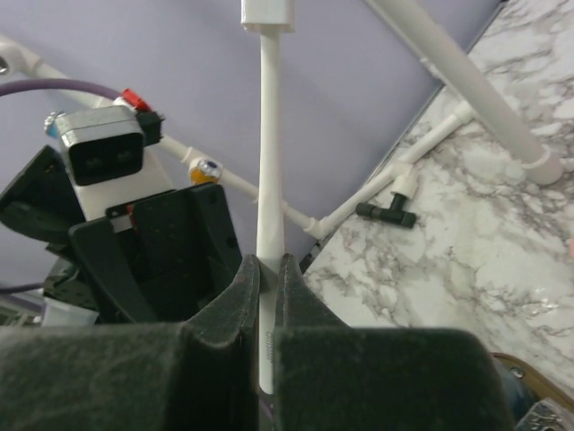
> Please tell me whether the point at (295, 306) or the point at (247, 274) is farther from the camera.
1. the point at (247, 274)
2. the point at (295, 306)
1.
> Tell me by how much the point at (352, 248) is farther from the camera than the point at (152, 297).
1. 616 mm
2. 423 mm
2.
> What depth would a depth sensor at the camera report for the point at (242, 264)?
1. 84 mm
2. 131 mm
2.
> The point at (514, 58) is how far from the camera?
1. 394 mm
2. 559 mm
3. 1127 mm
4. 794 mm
2.
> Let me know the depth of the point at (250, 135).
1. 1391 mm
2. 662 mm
2.
